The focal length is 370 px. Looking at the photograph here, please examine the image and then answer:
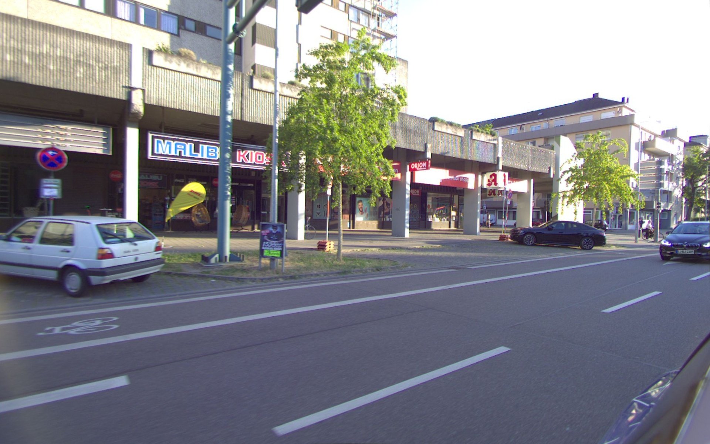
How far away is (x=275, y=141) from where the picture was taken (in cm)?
1147

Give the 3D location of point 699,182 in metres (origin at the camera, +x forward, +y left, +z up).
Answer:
(67.45, -64.17, 6.19)

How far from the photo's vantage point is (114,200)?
18.0 meters

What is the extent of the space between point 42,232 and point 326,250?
873 cm

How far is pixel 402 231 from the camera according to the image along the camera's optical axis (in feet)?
72.6

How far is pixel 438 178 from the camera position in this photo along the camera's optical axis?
23.4 m

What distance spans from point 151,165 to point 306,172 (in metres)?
12.1

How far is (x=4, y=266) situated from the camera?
7298mm

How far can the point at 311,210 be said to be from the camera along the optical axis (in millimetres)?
24470

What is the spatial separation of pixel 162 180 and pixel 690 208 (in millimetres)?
87032

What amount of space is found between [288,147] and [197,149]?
5.43 m

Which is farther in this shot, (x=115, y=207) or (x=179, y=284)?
(x=115, y=207)

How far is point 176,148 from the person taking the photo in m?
14.6

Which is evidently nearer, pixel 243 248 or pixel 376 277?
pixel 376 277

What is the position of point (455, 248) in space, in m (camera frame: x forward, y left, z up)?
(17.33, -4.98, -1.37)

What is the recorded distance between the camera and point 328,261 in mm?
11172

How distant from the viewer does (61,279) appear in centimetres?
692

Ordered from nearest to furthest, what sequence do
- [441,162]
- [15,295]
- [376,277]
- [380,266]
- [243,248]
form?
[15,295] → [376,277] → [380,266] → [243,248] → [441,162]

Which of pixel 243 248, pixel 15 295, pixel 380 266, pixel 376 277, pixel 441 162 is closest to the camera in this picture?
pixel 15 295

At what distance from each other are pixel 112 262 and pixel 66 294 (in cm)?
108

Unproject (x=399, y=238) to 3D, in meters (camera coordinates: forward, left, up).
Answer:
(20.32, -2.72, -1.09)

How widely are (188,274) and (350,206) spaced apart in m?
18.0

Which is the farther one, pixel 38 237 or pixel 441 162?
pixel 441 162
